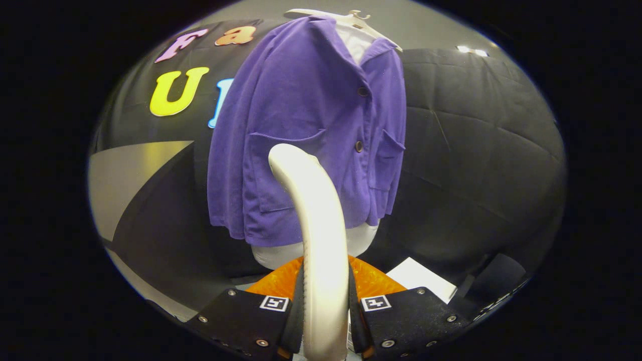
1. depth of the purple jacket located at (301,125)
In inches, please. Digits only.
9.8
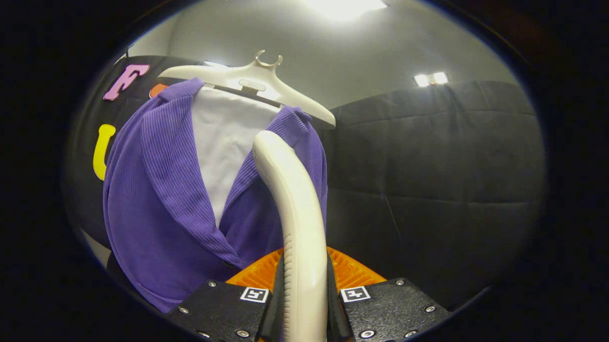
2. depth of the cream-white garment steamer handle located at (295,226)
In inches, please. Digits only.
4.1
